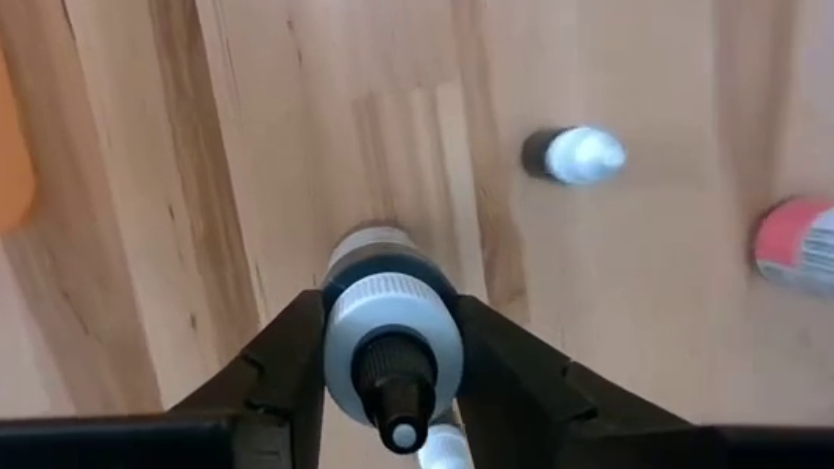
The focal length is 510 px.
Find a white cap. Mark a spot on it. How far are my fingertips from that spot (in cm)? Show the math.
Where the fingertips would meet: at (403, 322), depth ≈ 11.0 cm
White cap: at (588, 157), depth ≈ 15.0 cm
Forward = object depth − fingertip depth = 15.0 − 11.0 = 4.0 cm
Right of the fingertips ≈ 5.9 cm
Down from the fingertips ≈ -4.2 cm
Total distance = √(forward² + right² + down²) = √(4.0² + 5.9² + (-4.2)²) = 8.3 cm
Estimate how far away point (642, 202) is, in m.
0.199
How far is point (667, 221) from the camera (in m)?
0.201
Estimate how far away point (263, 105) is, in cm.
18.9
